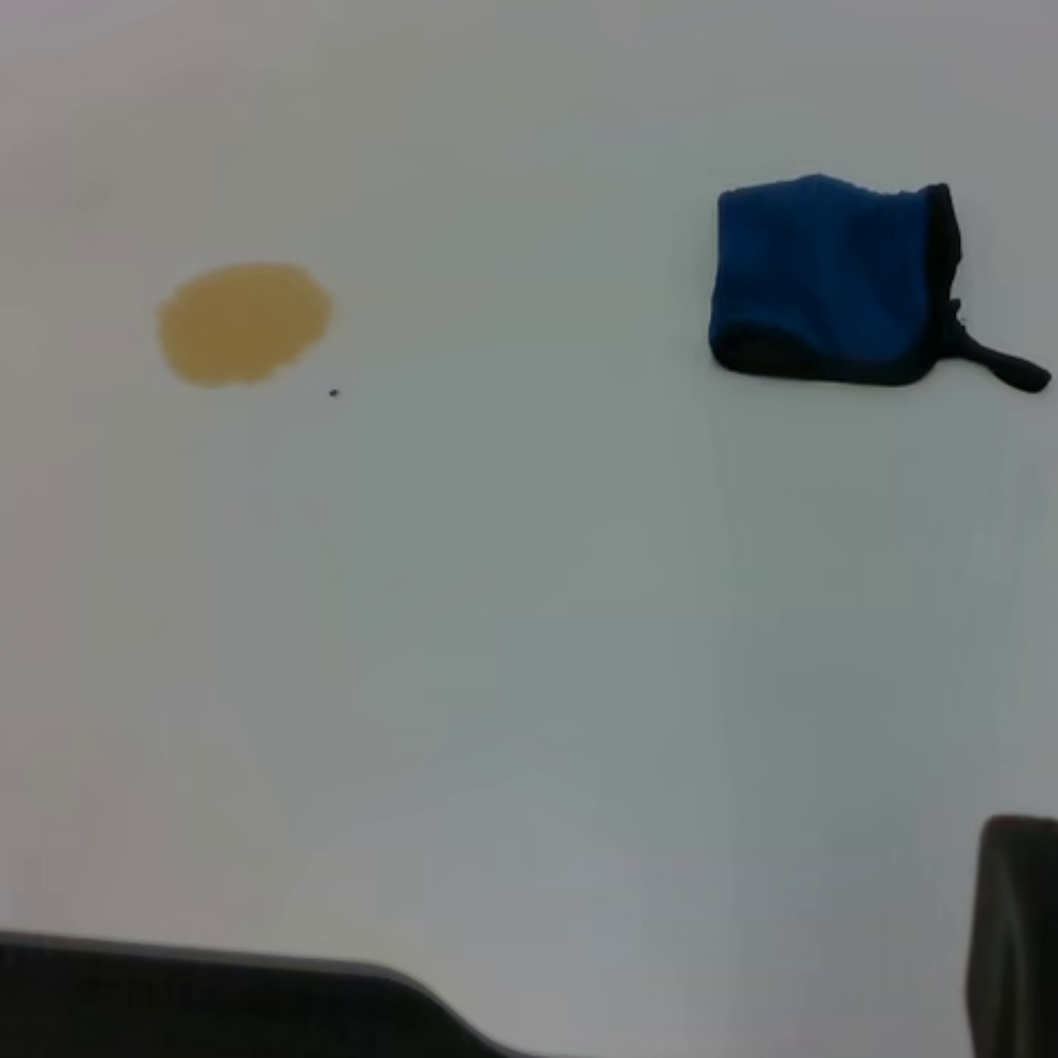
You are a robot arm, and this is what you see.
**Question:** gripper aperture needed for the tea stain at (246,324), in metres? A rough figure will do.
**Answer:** 0.08

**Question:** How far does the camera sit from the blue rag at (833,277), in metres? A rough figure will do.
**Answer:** 0.61

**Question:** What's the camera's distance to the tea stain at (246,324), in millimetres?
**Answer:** 619

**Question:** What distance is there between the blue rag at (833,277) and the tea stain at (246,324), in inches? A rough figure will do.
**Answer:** 11

